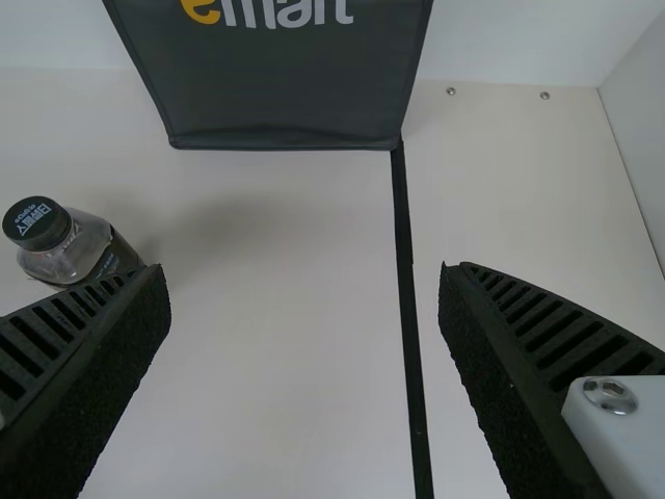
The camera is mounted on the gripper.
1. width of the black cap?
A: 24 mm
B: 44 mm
B: 44 mm
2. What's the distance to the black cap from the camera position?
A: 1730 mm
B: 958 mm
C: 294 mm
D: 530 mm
C: 294 mm
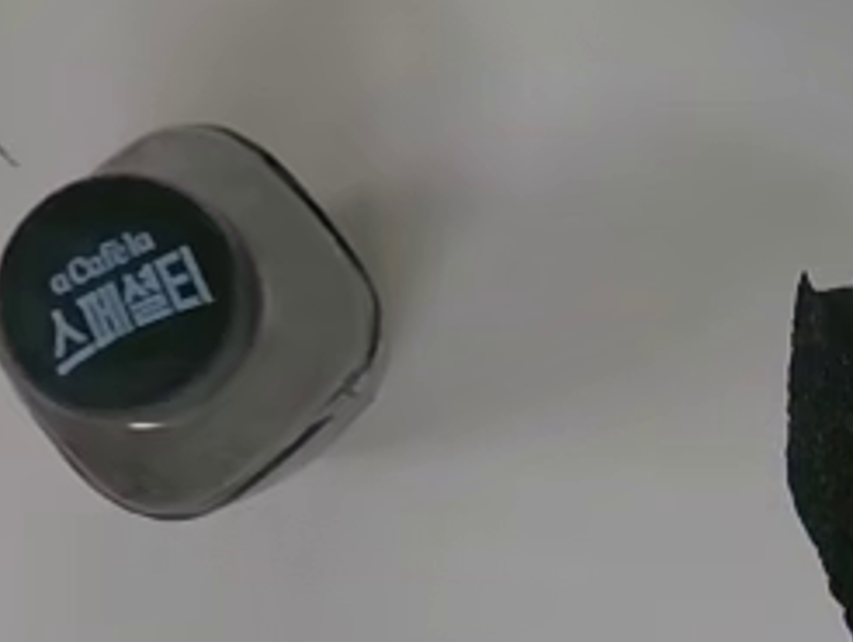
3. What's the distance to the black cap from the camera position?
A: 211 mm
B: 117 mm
A: 211 mm
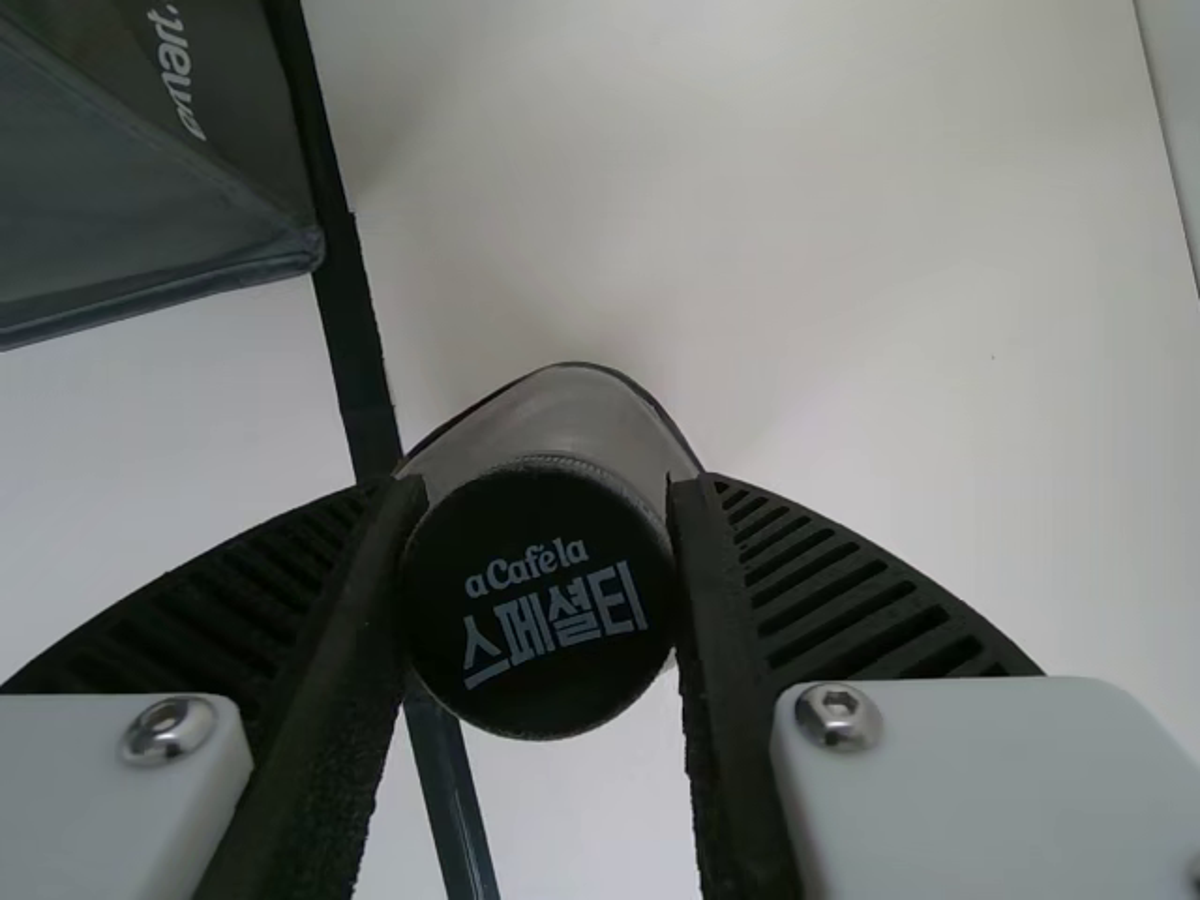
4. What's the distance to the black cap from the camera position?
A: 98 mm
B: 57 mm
A: 98 mm
